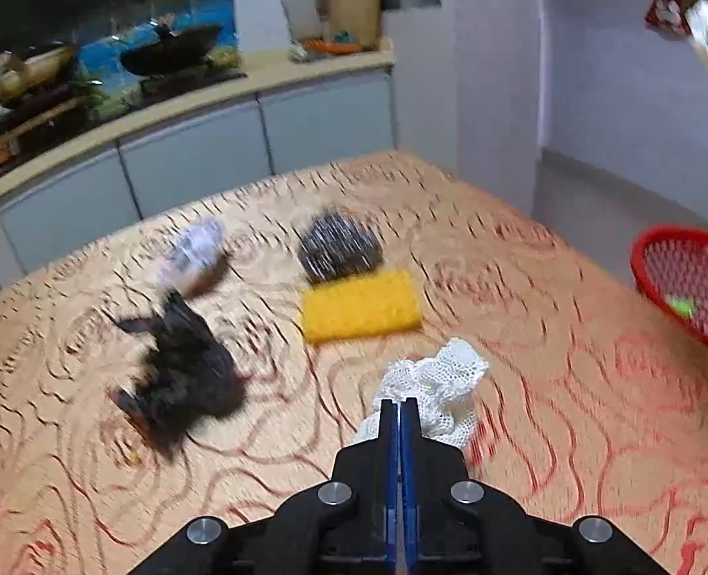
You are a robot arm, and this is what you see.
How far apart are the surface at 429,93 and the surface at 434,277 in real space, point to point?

82.5 cm

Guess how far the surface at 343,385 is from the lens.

23.5 cm

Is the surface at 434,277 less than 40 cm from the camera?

yep

